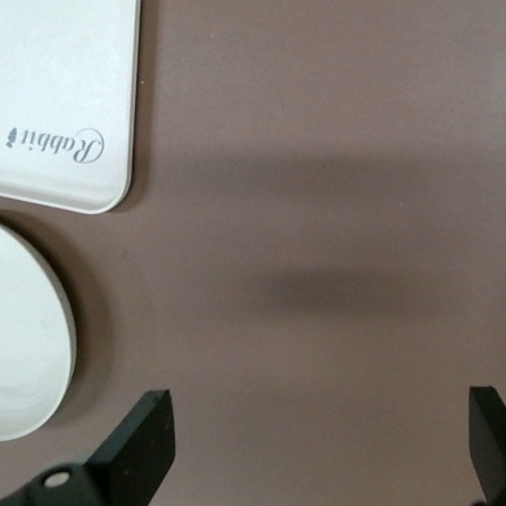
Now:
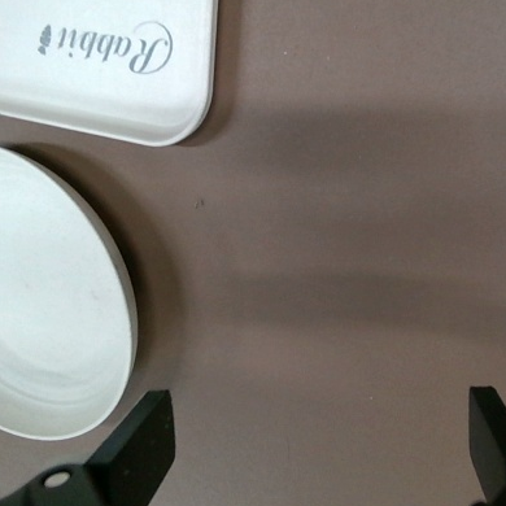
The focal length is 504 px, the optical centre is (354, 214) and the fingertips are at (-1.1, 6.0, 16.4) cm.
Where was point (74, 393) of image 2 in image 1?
[23, 402]
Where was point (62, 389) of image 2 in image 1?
[13, 400]
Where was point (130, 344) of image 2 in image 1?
[70, 361]
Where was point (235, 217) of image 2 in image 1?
[150, 262]
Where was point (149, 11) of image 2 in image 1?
[87, 121]
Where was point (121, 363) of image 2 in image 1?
[62, 377]
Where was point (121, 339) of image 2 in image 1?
[63, 357]
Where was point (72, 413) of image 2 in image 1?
[20, 418]
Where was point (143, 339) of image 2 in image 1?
[80, 356]
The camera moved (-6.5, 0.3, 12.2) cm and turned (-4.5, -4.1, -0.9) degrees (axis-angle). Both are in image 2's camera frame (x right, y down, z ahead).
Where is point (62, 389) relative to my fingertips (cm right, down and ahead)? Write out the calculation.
Match in image 1: (13, 400)
Lens distortion: small
With the camera's turn undone = (13, 400) rotated by (4.5, 4.1, 0.9) degrees = (68, 345)
Parallax in y = 345 - 389 = -44 px
Pixels from centre = 345 - 214 = 131 px
Depth = (focal length * move down - pixels from centre * move ahead) / parallax = (504 * 0.3 - 131 * 12.2) / (-44) = (151.2 - 1598.2) / (-44) = -1447 / (-44) = 32.9 cm
Right of the camera ~ -19.3 cm
Down from the camera ~ 11.6 cm
Offset = (right, down, depth) - fingertips = (-19.3, 11.6, 32.9) - (-1.1, 6.0, 16.4) = (-18.2, 5.6, 16.5) cm
Between the fingers? no
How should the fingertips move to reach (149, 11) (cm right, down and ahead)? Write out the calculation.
Match in image 1: (87, 121)
Lens distortion: small
With the camera's turn undone = (87, 121) rotated by (4.5, 4.1, 0.9) degrees = (129, 79)
Parallax in y = 79 - 11 = 68 px
Pixels from centre = 79 - 214 = -135 px
Depth = (focal length * move down - pixels from centre * move ahead) / parallax = (504 * 0.3 - (-135) * 12.2) / 68 = (151.2 - (-1647)) / 68 = 1798.2 / 68 = 26.4 cm
Right of the camera ~ -10.9 cm
Down from the camera ~ -10.8 cm
Offset = (right, down, depth) - fingertips = (-10.9, -10.8, 26.4) - (-1.1, 6.0, 16.4) = (-9.8, -16.8, 10.0) cm
Between the fingers? no
